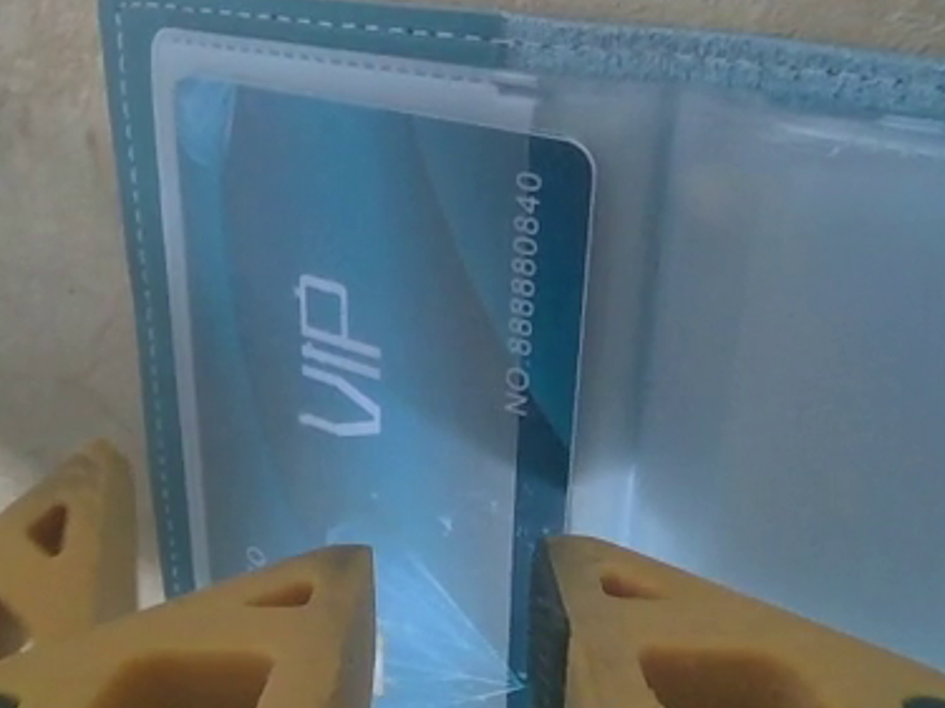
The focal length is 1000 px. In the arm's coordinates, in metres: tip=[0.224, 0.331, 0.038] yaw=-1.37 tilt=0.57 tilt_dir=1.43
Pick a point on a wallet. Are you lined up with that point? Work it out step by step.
Wallet: at (880, 341)
Going straight down, the gripper lands at: (548, 495)
Error right in the image ≈ 0.032 m
Error up in the image ≈ 0.026 m
Image right, in the arm's axes = (cos(yaw), sin(yaw)) = (cos(-1.37), sin(-1.37)) = (0.199, -0.980)
Image up, in the arm's axes = (-sin(yaw), cos(yaw)) = (0.980, 0.199)
Move = error right × image right + error up × image up = 0.032 × (0.199, -0.980) + 0.026 × (0.980, 0.199) = (0.032, -0.026) m
Target = tip + move = (0.224, 0.331) + (0.032, -0.026) = (0.256, 0.305) m
Length of the move = √(0.032² + (-0.026)²) = 0.041 m
Lined up (within 0.02 m)? 0.041 ≥ 0.02, so no
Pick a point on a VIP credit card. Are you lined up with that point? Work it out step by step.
VIP credit card: at (376, 316)
Going straight down, the gripper lands at: (548, 495)
Error right in the image ≈ -0.022 m
Error up in the image ≈ 0.018 m
Image right, in the arm's axes = (cos(yaw), sin(yaw)) = (cos(-1.37), sin(-1.37)) = (0.199, -0.980)
Image up, in the arm's axes = (-sin(yaw), cos(yaw)) = (0.980, 0.199)
Move = error right × image right + error up × image up = -0.022 × (0.199, -0.980) + 0.018 × (0.980, 0.199) = (0.013, 0.025) m
Target = tip + move = (0.224, 0.331) + (0.013, 0.025) = (0.237, 0.356) m
Length of the move = √(0.013² + 0.025²) = 0.028 m
Lined up (within 0.02 m)? 0.028 ≥ 0.02, so no
